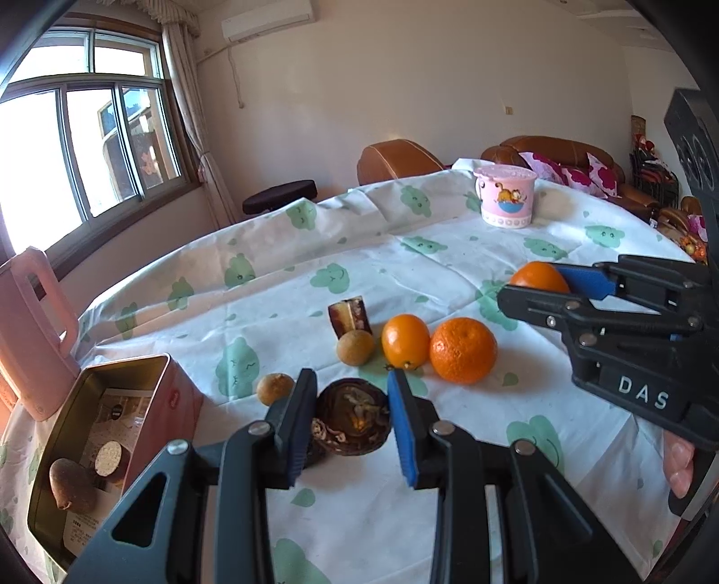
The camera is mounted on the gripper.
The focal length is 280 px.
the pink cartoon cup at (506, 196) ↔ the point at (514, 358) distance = 10.5 inches.
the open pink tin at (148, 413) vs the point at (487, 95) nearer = The open pink tin at (148, 413).
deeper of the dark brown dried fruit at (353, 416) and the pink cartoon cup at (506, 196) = The pink cartoon cup.
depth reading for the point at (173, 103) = 53.8 inches.
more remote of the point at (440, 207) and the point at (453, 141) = The point at (453, 141).
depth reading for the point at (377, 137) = 80.9 inches.
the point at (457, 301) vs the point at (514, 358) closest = The point at (514, 358).
